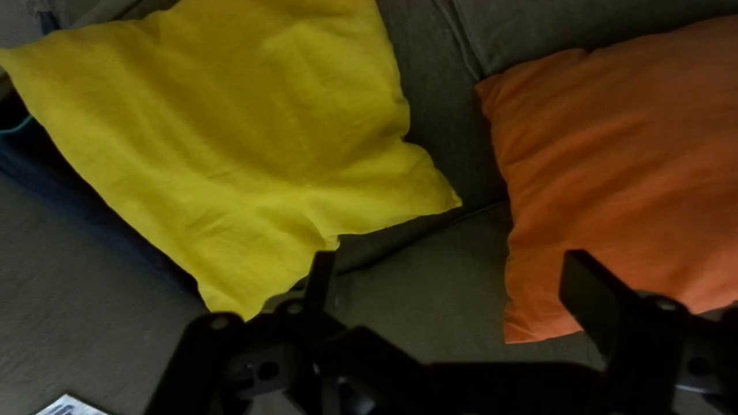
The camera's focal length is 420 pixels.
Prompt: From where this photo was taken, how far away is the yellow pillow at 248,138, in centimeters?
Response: About 46.3 cm

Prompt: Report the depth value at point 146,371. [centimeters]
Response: About 64.8 cm

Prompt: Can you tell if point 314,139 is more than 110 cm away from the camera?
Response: No

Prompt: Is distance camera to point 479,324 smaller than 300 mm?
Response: No

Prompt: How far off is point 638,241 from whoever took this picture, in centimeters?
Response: About 43.9 cm

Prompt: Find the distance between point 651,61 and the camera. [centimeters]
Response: About 47.4 cm

